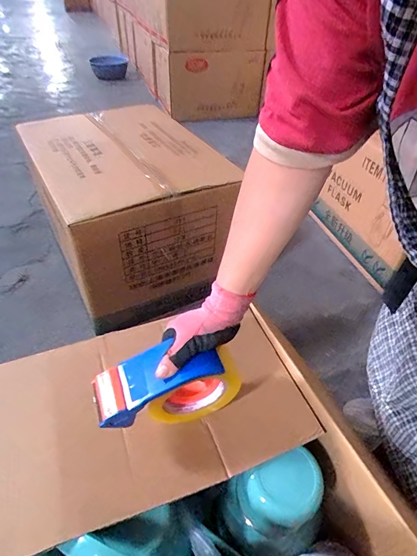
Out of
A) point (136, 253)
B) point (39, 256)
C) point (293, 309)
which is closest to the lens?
point (136, 253)

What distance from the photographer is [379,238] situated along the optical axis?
120.0 centimetres

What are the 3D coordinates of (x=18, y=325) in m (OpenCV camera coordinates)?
(-0.637, 0.158, 1.154)

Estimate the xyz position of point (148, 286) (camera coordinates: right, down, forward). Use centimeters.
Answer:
(-17.7, 2.6, 101.7)

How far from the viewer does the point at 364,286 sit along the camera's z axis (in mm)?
1202

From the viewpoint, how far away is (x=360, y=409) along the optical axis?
910mm

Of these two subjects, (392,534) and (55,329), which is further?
(55,329)

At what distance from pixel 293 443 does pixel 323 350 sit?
0.680 meters

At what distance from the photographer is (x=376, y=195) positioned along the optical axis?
3.892 ft

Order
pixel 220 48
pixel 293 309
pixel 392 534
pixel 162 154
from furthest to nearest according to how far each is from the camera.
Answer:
pixel 220 48
pixel 293 309
pixel 162 154
pixel 392 534

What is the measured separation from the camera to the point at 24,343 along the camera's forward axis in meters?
1.172

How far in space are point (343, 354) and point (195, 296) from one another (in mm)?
500

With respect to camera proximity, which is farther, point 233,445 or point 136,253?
point 136,253

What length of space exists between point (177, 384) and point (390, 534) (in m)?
0.306

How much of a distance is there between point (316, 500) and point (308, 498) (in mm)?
10

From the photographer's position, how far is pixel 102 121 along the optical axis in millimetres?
1229

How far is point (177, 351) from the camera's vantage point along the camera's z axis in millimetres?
384

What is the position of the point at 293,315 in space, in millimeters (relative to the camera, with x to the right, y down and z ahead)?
(281, 122, 1135)

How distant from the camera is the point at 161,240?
0.933 metres

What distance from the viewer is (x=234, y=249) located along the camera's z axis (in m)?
0.387

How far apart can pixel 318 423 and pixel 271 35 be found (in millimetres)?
2456

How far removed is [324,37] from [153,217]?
0.673 meters

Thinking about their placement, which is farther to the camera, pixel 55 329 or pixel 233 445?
pixel 55 329
